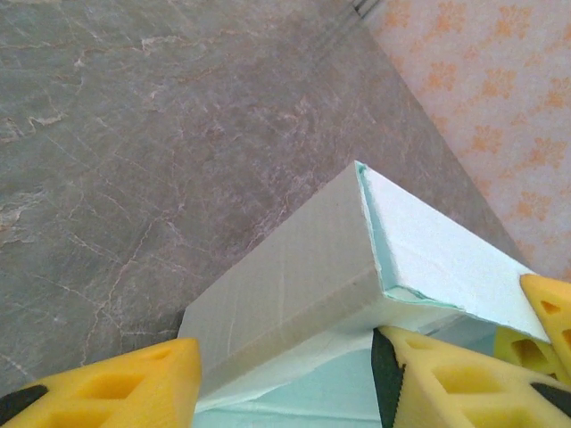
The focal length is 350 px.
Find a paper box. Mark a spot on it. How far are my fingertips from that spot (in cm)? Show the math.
Where the fingertips would meet: pixel (285, 344), depth ≈ 9.4 cm
Paper box: pixel (366, 258), depth ≈ 8.0 cm
Ahead = object depth - fingertip depth = 8.0 - 9.4 = -1.4 cm
Right of the fingertips ≈ 1.8 cm
Down from the fingertips ≈ -2.5 cm
Total distance = sqrt(ahead^2 + right^2 + down^2) = sqrt((-1.4)^2 + 1.8^2 + (-2.5)^2) = 3.4 cm
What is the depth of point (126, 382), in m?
0.071
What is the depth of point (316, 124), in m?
0.311
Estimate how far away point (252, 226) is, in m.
0.205
